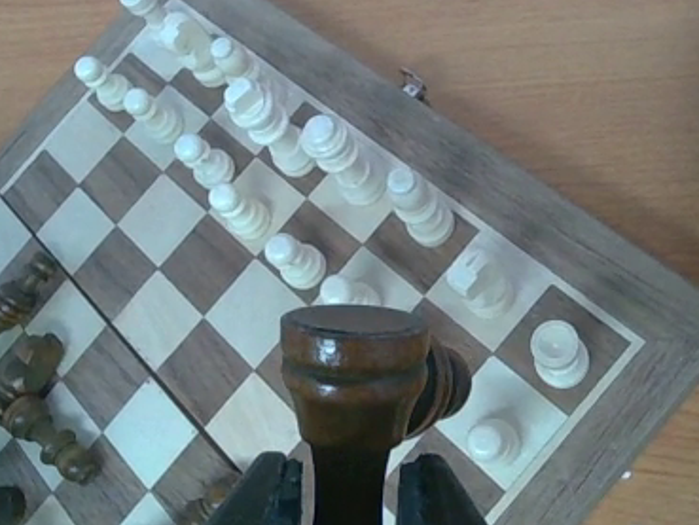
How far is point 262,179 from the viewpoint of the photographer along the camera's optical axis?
0.291m

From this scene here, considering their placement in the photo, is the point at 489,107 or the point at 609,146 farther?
the point at 489,107

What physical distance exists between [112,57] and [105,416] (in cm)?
16.3

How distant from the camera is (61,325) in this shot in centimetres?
30.3

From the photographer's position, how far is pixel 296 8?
0.342 meters

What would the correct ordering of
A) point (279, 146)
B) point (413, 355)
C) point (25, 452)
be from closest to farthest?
point (413, 355)
point (279, 146)
point (25, 452)

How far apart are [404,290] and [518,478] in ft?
0.234

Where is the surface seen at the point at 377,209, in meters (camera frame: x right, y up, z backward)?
(0.010, 0.020, -0.272)

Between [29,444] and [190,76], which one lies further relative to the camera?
[190,76]

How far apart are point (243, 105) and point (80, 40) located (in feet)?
0.614

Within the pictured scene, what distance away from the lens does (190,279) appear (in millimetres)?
288

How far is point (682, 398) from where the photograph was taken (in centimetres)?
22.3

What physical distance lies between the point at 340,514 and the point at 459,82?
0.802 feet

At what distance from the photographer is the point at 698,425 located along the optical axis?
0.787 ft

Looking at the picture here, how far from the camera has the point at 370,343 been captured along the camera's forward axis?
0.262 feet

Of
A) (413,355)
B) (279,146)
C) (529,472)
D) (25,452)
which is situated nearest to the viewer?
(413,355)

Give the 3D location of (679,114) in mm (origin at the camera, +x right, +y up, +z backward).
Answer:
(121, 54, -270)

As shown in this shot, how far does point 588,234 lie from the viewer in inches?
9.62

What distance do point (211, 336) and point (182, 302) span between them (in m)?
0.019

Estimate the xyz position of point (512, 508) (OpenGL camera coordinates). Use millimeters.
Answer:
(49, -75, -228)

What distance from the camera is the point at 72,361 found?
295 mm

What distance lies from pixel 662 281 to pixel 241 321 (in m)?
0.146

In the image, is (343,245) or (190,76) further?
(190,76)
